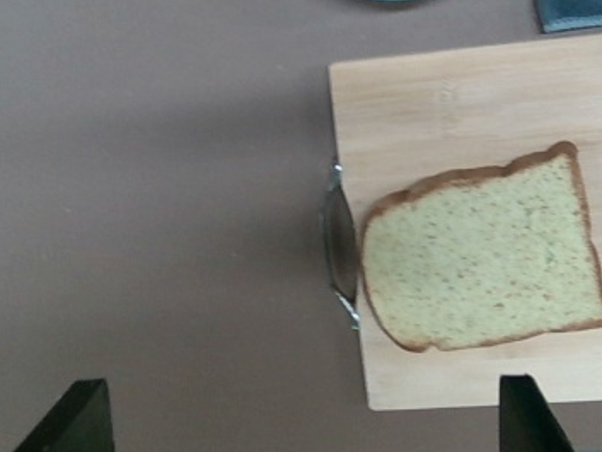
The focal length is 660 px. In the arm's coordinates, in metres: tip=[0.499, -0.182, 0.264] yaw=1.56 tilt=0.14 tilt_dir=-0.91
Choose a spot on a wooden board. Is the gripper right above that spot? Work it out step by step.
Wooden board: at (416, 116)
Going straight down, the gripper lands at: (374, 158)
Gap right in the image ~ 0.027 m
Gap up in the image ~ 0.027 m
Image right, in the arm's axes = (cos(yaw), sin(yaw)) = (cos(1.56), sin(1.56)) = (0.011, 1.000)
Image up, in the arm's axes = (-sin(yaw), cos(yaw)) = (-1.000, 0.011)
Move = gap right * image right + gap up * image up = 0.027 * (0.011, 1.000) + 0.027 * (-1.000, 0.011) = (-0.027, 0.027) m
New position = tip + move = (0.499, -0.182) + (-0.027, 0.027) = (0.472, -0.155) m
Distance to move = sqrt((-0.027)**2 + 0.027**2) = 0.038 m
Lined up (within 0.02 m)? 0.038 >= 0.02, so no
